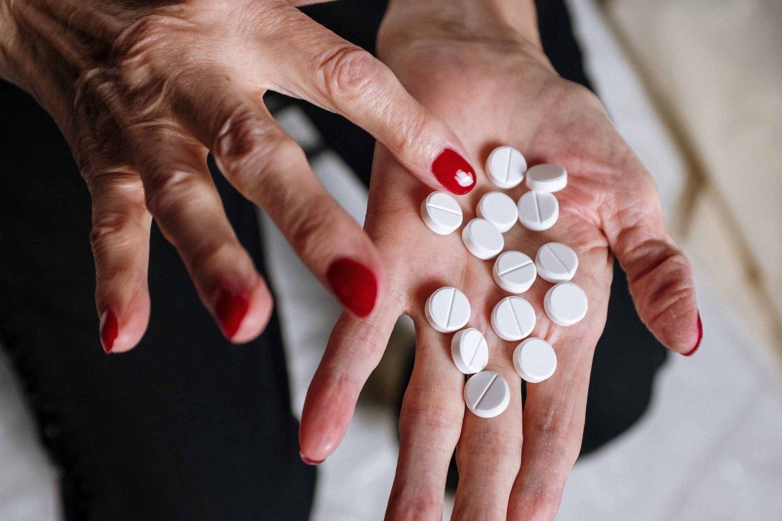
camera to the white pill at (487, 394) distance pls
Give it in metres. About 0.236 m.
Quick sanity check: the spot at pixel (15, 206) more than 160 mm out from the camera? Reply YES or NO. YES.
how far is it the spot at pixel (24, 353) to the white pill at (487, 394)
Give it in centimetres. About 14.9 cm.
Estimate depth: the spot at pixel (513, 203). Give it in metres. About 0.270 m.
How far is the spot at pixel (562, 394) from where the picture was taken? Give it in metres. About 0.240 m.
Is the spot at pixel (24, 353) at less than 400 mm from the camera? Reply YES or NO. YES.
